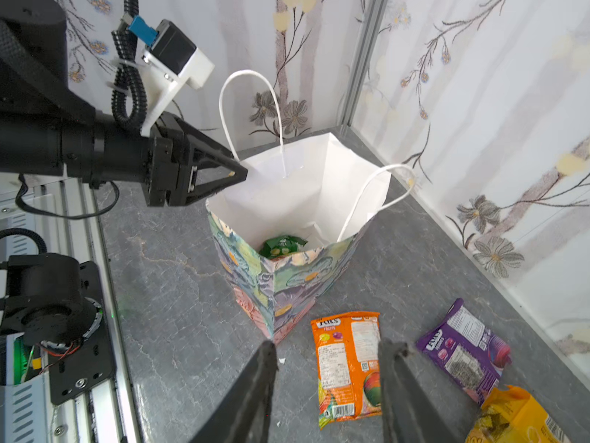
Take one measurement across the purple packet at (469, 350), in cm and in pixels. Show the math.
True span ≈ 11.7 cm
Edges: (448, 373), (490, 329)
Apparent span = √((490 - 448)² + (373 - 329)²) = 61 px
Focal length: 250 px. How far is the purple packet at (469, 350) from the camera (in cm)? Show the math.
Distance = focal length · true span / apparent span = 250 · 11.7 / 61 = 48.0 cm
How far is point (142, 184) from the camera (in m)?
0.256
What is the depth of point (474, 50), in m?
0.522
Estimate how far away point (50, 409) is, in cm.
34.3
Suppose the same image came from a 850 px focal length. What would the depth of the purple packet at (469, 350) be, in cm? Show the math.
Distance = focal length · true span / apparent span = 850 · 11.7 / 61 = 163.0 cm
